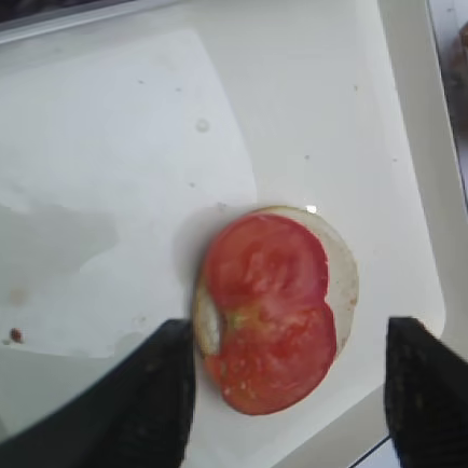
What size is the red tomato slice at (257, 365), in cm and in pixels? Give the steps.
Physical size ≈ 5.8 cm
Opposite edges: (212, 376), (335, 348)
Size in pixels = √((335 - 212)² + (376 - 348)²) = 126 px
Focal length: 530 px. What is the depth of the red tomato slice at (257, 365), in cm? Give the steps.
Depth = focal length × physical size / size in pixels = 530 × 5.8 / 126 = 24.4 cm
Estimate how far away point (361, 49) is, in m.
0.269
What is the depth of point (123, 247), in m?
0.216
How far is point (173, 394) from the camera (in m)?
0.100
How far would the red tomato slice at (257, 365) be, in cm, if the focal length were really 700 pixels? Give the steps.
Depth = focal length × physical size / size in pixels = 700 × 5.8 / 126 = 32.2 cm
